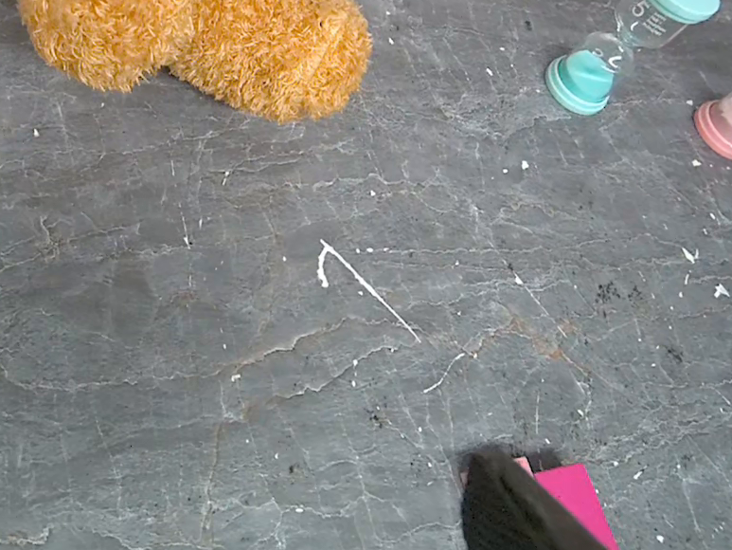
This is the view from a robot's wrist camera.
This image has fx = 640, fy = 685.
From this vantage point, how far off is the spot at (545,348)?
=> 0.386 m
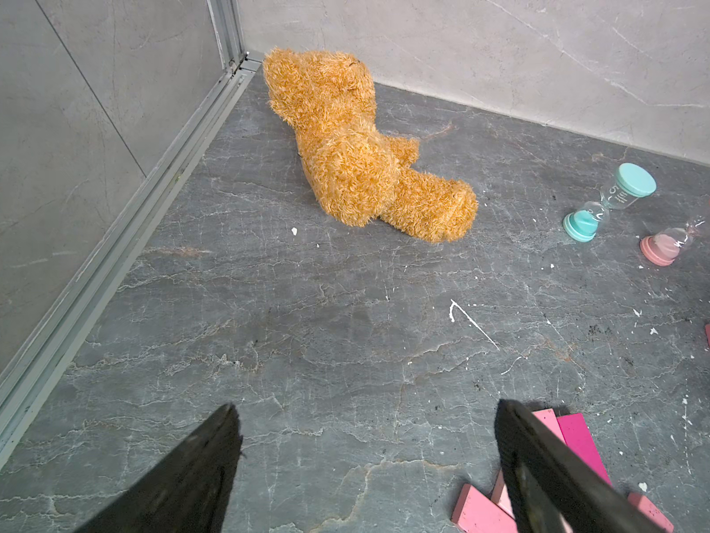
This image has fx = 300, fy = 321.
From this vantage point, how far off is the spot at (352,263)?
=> 0.342 m
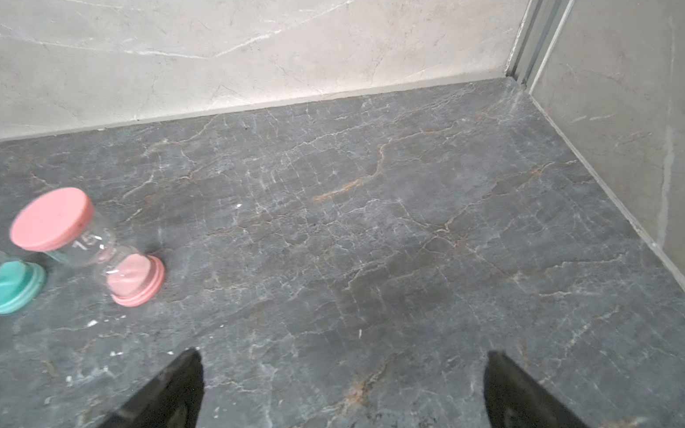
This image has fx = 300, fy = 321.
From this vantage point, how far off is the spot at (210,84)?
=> 0.392 m
